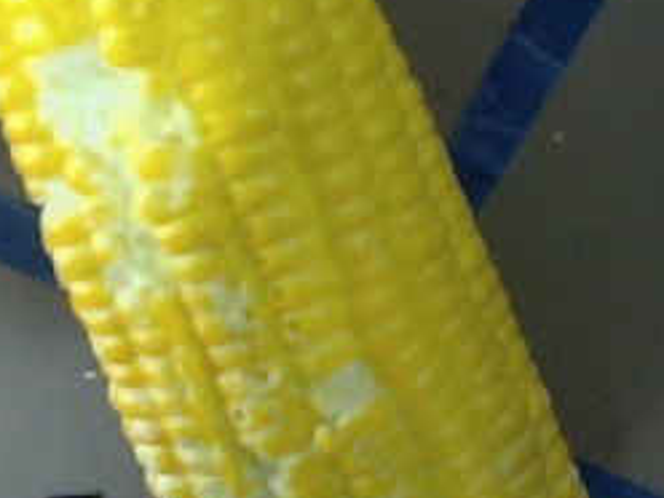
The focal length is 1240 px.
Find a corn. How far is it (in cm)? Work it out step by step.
Pixel: (218, 231)
Opposite edges: (15, 162), (381, 10)
Span in the image = √((381 − 15)² + (162 − 10)²) = 396 px
Actual span ≈ 4.8 cm
Distance from the camera = focal length × actual span / span in the image = 1240 × 4.8 / 396 = 15.0 cm
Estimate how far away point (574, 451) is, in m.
0.203
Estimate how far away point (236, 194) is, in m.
0.145
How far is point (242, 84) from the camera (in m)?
0.144
